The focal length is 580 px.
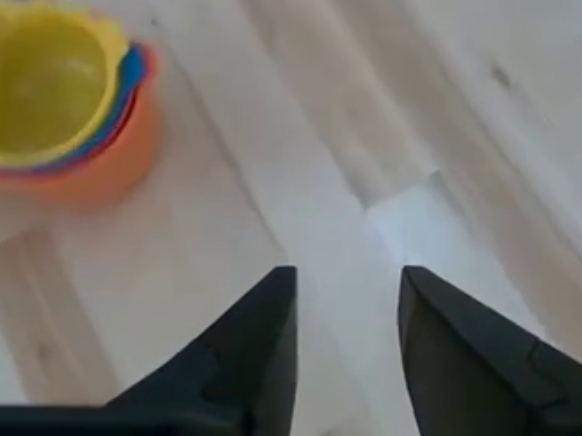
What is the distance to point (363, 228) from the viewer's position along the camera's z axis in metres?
0.285

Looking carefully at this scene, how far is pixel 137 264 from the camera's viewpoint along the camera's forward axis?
28.3 cm

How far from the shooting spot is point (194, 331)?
27.4cm

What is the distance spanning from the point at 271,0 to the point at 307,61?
0.044m

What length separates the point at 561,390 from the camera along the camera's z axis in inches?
2.44

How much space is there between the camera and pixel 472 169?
0.291m

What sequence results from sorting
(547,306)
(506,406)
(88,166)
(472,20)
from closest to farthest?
1. (506,406)
2. (88,166)
3. (547,306)
4. (472,20)

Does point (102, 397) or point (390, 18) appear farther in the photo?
point (390, 18)

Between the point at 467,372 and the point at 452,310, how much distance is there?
0.52 inches

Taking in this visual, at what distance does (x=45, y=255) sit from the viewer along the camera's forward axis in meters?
0.285

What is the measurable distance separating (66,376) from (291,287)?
0.214 metres

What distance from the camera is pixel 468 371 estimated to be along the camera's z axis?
72 mm

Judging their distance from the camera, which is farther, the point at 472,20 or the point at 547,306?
the point at 472,20

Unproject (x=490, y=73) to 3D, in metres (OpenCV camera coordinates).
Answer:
(0.108, -0.078, 0.305)

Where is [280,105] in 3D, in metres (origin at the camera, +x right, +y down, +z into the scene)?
(-0.006, -0.060, 0.303)

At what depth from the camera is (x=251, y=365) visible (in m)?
0.068

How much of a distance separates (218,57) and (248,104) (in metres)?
0.033
